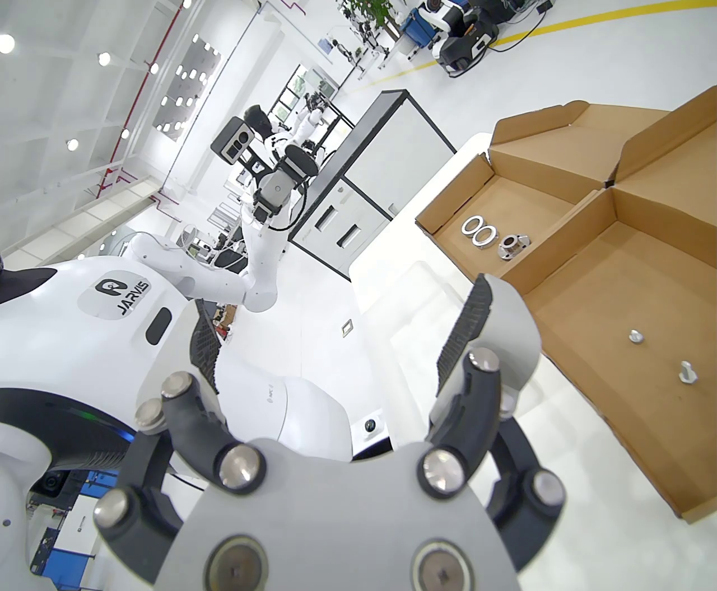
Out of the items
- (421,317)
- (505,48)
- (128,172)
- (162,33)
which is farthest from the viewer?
(128,172)

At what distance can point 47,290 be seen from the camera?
0.997 feet

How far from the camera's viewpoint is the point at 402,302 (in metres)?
0.664

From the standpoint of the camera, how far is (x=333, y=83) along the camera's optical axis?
4392 millimetres

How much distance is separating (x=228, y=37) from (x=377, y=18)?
2.345 m

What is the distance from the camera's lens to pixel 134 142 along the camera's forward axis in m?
4.832

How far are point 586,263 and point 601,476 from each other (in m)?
0.279

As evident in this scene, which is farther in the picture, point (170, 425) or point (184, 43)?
point (184, 43)

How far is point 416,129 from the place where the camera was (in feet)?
3.277

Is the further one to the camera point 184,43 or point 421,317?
point 184,43

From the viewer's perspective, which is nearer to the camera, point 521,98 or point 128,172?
point 521,98

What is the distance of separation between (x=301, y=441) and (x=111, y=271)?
402mm

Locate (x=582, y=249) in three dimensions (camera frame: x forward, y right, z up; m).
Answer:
(0.390, 0.365, 0.052)

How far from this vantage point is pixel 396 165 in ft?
3.403

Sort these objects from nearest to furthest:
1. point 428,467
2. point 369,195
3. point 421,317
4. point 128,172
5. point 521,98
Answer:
point 428,467 → point 421,317 → point 369,195 → point 521,98 → point 128,172

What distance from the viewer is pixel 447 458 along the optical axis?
5.5 cm

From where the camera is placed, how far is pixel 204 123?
4.635 meters

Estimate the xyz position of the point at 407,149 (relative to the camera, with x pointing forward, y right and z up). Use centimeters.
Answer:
(102.3, 23.8, 51.8)

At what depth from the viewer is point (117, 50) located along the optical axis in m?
3.573

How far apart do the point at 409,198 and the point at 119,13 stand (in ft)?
16.715

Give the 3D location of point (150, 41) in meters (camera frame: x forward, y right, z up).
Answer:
(3.952, -3.063, 3.838)

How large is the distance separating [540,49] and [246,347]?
4.429 metres

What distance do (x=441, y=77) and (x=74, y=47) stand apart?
15.454 feet
